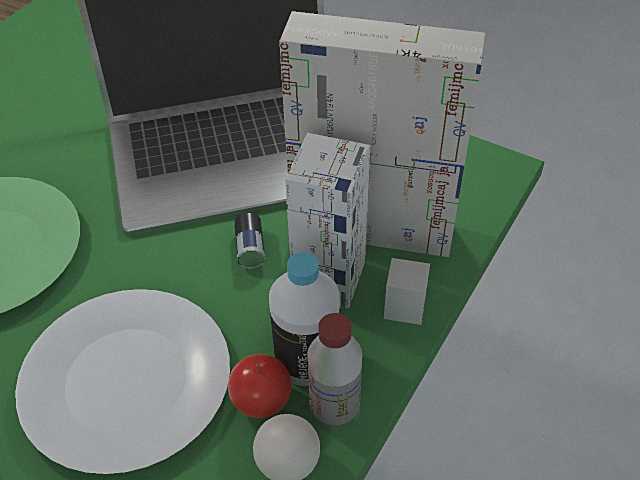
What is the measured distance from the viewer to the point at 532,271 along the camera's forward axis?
2.022m

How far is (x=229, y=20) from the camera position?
1.071 m

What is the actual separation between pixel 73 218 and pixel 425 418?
1025 millimetres

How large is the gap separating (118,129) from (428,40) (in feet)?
1.671

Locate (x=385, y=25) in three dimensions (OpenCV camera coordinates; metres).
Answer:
(0.065, -0.213, 0.791)

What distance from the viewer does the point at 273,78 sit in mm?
1136

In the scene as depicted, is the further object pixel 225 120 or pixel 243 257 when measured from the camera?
pixel 225 120

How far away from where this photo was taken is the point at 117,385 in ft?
2.785

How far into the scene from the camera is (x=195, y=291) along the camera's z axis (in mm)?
935

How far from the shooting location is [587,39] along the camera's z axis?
8.740 ft

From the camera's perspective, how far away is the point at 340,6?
9.222 ft

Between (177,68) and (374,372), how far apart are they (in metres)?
0.511

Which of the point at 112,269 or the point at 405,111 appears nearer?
the point at 405,111

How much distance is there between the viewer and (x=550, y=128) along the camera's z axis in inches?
93.53

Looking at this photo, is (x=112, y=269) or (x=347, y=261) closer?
(x=347, y=261)

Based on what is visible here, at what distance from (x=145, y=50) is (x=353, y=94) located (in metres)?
0.387

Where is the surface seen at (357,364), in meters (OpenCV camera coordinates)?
(0.035, 0.116, 0.741)
